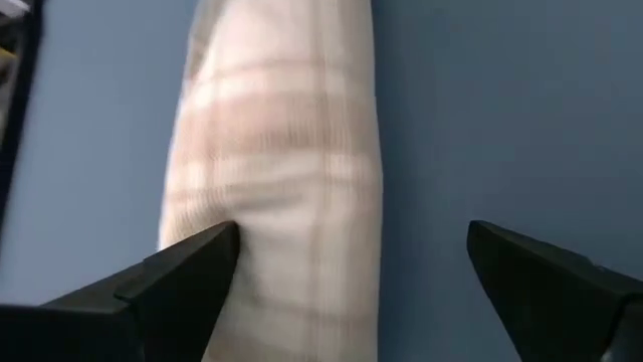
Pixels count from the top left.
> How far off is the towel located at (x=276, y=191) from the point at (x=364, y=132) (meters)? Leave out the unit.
0.04
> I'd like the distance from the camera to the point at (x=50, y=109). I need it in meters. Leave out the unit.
0.35
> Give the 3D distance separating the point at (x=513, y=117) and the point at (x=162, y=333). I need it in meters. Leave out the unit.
0.13
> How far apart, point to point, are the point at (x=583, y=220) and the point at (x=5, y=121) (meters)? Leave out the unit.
0.56
